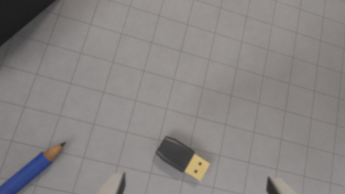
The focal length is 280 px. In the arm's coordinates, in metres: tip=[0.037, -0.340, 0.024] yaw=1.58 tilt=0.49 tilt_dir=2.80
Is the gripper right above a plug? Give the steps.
Plug: pixel (182, 158)
Going straight down, the gripper lands at: (174, 170)
Error right in the picture ~ 0.003 m
Error up in the picture ~ 0.008 m
Picture right, in the arm's axes = (cos(yaw), sin(yaw)) = (cos(1.58), sin(1.58)) = (-0.009, 1.000)
Picture up, in the arm's axes = (-sin(yaw), cos(yaw)) = (-1.000, -0.009)
Move = error right * picture right + error up * picture up = 0.003 * (-0.009, 1.000) + 0.008 * (-1.000, -0.009) = (-0.008, 0.003) m
Target = tip + move = (0.037, -0.340) + (-0.008, 0.003) = (0.029, -0.337) m
Length of the move = sqrt((-0.008)**2 + 0.003**2) = 0.009 m
Lined up (within 0.02 m)? 0.009 < 0.02, so yes
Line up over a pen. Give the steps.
Pen: pixel (16, 182)
Going straight down, the gripper lands at: (174, 170)
Error right in the picture ~ -0.087 m
Error up in the picture ~ -0.006 m
Picture right, in the arm's axes = (cos(yaw), sin(yaw)) = (cos(1.58), sin(1.58)) = (-0.009, 1.000)
Picture up, in the arm's axes = (-sin(yaw), cos(yaw)) = (-1.000, -0.009)
Move = error right * picture right + error up * picture up = -0.087 * (-0.009, 1.000) + (-0.006) * (-1.000, -0.009) = (0.007, -0.087) m
Target = tip + move = (0.037, -0.340) + (0.007, -0.087) = (0.044, -0.427) m
Length of the move = sqrt(0.007**2 + (-0.087)**2) = 0.087 m
Lined up before moving (within 0.02 m)? 0.087 >= 0.02, so no
